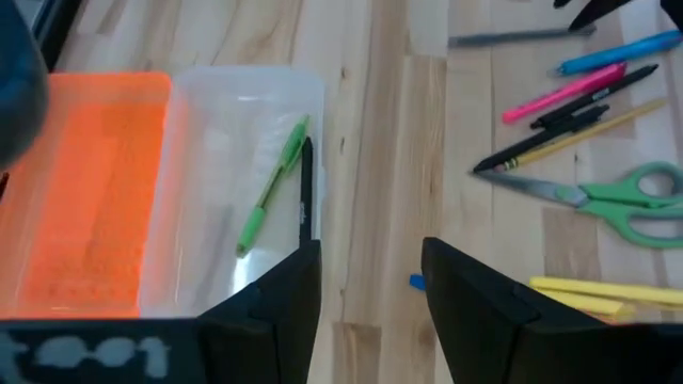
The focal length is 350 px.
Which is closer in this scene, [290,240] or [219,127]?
[290,240]

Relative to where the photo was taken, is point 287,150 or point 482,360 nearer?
point 482,360

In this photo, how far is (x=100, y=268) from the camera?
0.956 ft

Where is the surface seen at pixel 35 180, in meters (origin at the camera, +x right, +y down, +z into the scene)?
(-0.276, -0.013, 0.306)

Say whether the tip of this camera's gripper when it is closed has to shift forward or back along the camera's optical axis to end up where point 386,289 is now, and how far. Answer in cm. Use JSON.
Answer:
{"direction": "forward", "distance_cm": 17.5}

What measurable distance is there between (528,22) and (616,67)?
0.308 ft

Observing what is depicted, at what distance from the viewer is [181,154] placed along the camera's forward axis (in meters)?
0.31

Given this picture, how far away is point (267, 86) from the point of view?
32.3 cm

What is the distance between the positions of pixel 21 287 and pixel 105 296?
0.228 ft

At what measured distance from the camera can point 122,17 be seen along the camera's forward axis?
0.37m

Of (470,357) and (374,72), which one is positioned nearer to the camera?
(470,357)

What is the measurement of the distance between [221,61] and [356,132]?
0.16m

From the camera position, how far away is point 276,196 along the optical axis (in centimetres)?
30.7

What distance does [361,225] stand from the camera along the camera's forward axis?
301 mm

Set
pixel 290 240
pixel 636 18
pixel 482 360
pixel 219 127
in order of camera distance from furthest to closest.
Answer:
pixel 636 18, pixel 219 127, pixel 290 240, pixel 482 360

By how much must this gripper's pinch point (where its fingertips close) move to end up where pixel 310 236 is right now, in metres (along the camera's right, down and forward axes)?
(-0.039, 0.016, 0.184)

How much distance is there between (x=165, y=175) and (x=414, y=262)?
218mm

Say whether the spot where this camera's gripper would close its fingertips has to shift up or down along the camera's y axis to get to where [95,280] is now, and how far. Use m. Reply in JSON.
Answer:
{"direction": "down", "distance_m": 0.052}

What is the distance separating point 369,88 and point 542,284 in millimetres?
231

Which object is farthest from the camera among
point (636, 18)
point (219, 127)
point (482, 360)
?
point (636, 18)

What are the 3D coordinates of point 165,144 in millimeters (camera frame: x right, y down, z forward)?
(-148, -42, 285)

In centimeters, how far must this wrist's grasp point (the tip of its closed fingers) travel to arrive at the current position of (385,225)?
19.2

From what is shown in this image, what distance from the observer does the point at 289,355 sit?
0.07 meters

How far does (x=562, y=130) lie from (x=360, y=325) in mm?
253

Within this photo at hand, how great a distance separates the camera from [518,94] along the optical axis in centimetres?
33.3

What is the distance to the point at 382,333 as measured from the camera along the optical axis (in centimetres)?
27.5

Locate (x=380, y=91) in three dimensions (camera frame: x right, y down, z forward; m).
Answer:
(0.036, -0.102, 0.338)
